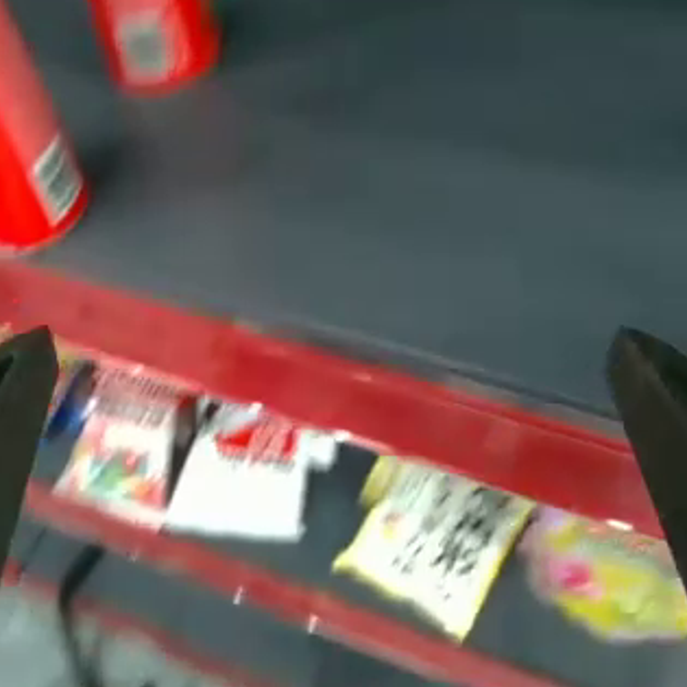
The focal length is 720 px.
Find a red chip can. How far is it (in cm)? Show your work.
Location: (155, 25)
Endpoints: (101, 39), (219, 39)
Size in pixels = 219 - 101 = 118 px
Actual size ≈ 6.8 cm
Depth = focal length · actual size / size in pixels = 720 · 6.8 / 118 = 41.5 cm
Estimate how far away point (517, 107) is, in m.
0.374
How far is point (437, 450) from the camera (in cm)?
28.9
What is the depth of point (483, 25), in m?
0.419
